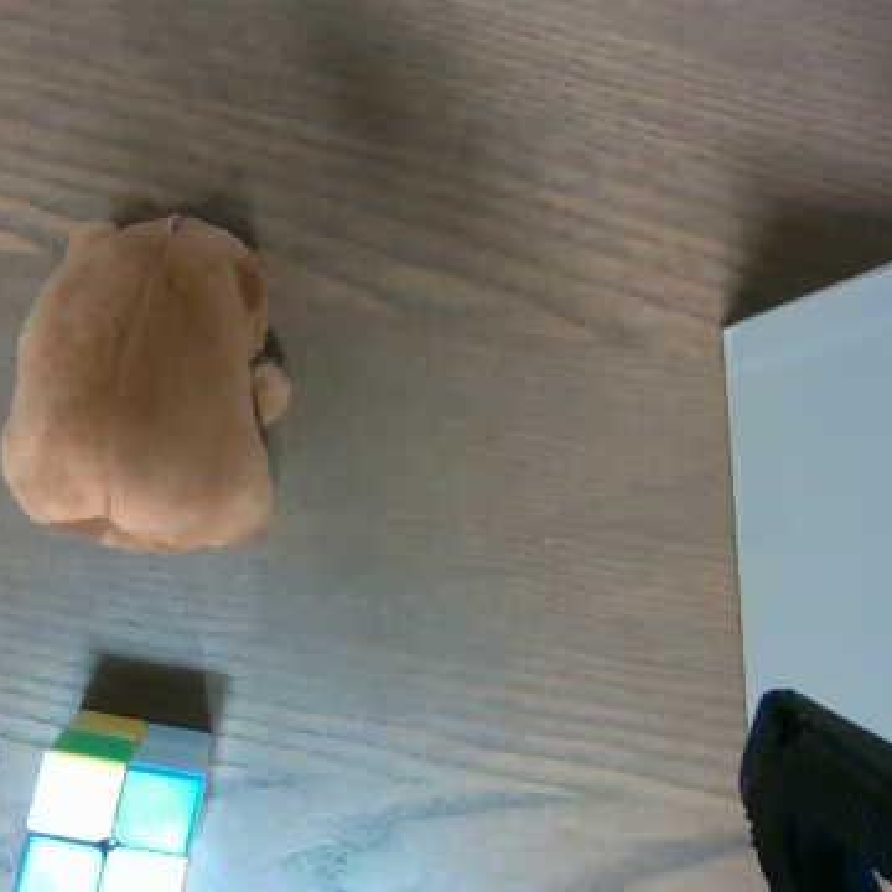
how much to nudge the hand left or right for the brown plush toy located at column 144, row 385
6 centimeters left.
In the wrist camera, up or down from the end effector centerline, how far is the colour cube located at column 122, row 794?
14 centimeters down.
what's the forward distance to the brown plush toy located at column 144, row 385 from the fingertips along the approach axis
About 14 centimeters.
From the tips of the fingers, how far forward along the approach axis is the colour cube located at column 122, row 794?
About 11 centimeters.
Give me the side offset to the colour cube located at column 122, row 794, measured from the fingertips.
7 centimeters left.
